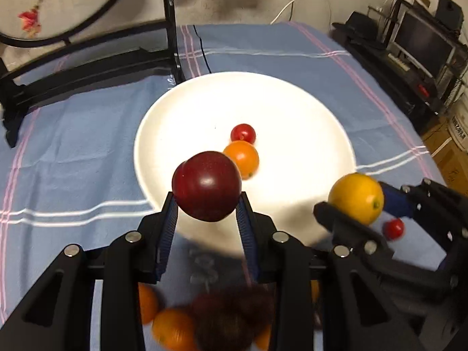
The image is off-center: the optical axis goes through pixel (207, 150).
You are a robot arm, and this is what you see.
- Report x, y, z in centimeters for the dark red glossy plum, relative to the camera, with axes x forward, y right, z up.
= (10.2, 0.0, -1.9)
